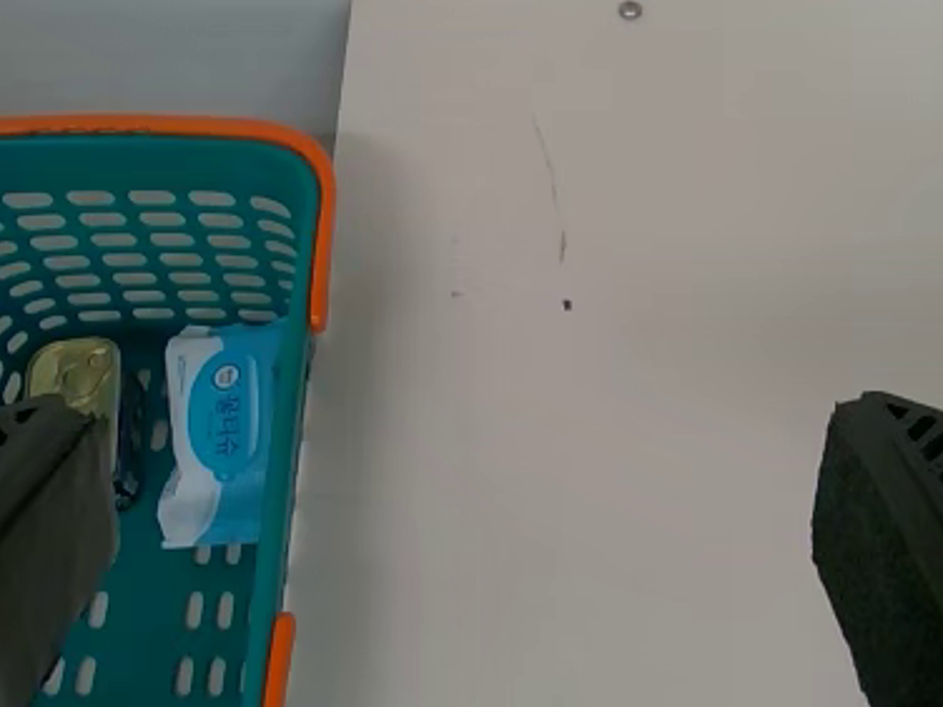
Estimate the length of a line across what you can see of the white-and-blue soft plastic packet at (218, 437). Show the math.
Real size ≈ 12.8 cm
Edge pixels: (213, 542), (224, 329)
Size in pixels = √((224 - 213)² + (542 - 329)²) = 213 px
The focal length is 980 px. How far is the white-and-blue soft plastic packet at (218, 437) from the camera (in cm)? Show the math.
Distance from the camera = focal length × real size / size in pixels = 980 × 12.8 / 213 = 58.9 cm
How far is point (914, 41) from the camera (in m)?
0.586
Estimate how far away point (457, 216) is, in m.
0.526
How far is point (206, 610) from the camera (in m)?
0.570
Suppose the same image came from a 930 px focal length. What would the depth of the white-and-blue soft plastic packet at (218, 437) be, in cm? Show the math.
Distance from the camera = focal length × real size / size in pixels = 930 × 12.8 / 213 = 55.9 cm
